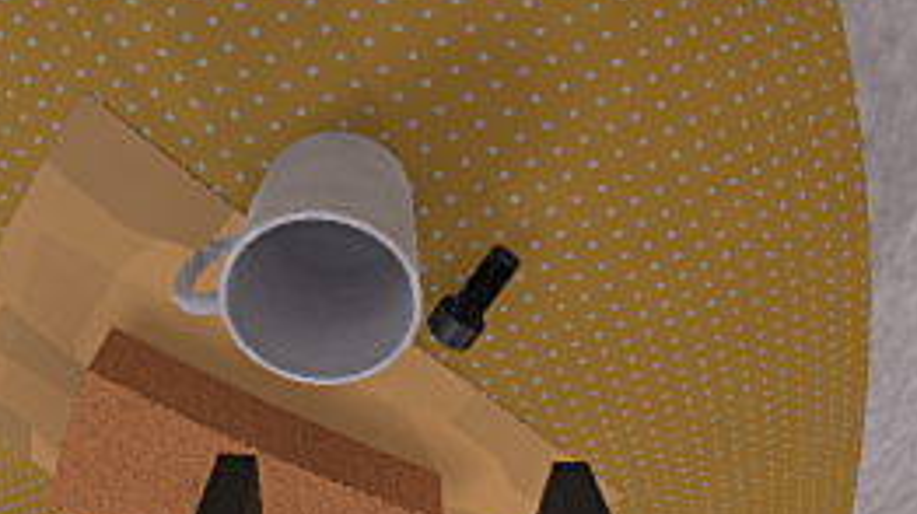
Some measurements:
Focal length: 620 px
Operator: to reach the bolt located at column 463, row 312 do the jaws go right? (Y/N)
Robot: Y.
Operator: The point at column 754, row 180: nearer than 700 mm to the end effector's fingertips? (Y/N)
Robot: Y.
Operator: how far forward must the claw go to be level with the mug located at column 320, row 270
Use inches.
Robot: Approx. 8.5 in.
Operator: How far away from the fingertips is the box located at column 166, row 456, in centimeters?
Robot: Approx. 29.4 cm.
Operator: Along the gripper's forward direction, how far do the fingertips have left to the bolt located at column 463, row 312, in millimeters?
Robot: Approx. 205 mm.
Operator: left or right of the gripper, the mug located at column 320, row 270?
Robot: Left.
